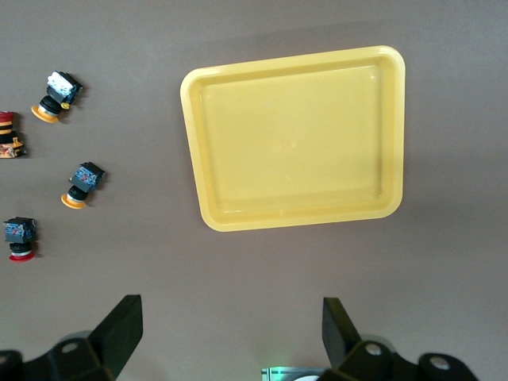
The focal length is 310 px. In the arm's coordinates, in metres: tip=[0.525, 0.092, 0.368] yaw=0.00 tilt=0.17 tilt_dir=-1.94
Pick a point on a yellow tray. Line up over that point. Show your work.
Yellow tray: at (295, 136)
Where the gripper would land: (260, 168)
Error right in the picture ≈ 0.058 m
Error up in the picture ≈ 0.053 m
Picture right, in the arm's axes = (cos(yaw), sin(yaw)) = (cos(0.00), sin(0.00)) = (1.000, 0.000)
Picture up, in the arm's axes = (-sin(yaw), cos(yaw)) = (0.000, 1.000)
Move = error right · picture right + error up · picture up = 0.058 · (1.000, 0.000) + 0.053 · (0.000, 1.000) = (0.058, 0.053) m
Goal = tip + move = (0.525, 0.092) + (0.058, 0.053) = (0.583, 0.145) m
Distance to move = √(0.058² + 0.053²) = 0.079 m
Lined up already (within 0.02 m)? 0.079 ≥ 0.02, so no
